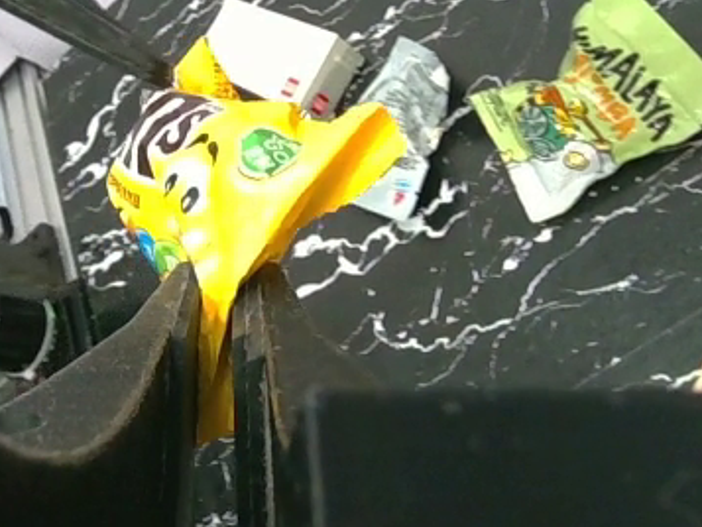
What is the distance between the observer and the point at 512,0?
0.443m

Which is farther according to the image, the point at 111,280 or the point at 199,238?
the point at 111,280

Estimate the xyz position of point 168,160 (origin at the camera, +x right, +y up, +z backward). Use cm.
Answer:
(-3.4, 1.9, -13.9)

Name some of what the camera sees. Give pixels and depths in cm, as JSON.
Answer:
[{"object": "yellow packet", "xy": [236, 172], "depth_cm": 12.6}]

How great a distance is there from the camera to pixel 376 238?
1.483 ft

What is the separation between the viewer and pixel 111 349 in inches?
3.76

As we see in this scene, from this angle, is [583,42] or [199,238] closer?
[199,238]

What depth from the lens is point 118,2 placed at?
673 millimetres

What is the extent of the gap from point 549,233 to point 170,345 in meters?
0.323

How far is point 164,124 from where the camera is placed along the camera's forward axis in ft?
0.477

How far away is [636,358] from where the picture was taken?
0.362 metres

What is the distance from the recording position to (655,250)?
14.53 inches

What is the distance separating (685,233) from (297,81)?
0.767 feet

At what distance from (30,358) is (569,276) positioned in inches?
15.33

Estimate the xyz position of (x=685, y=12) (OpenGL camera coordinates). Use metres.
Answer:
(0.164, 0.124, -0.388)

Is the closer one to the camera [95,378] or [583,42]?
[95,378]

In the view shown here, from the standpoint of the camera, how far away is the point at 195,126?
0.452 ft

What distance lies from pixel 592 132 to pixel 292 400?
334mm
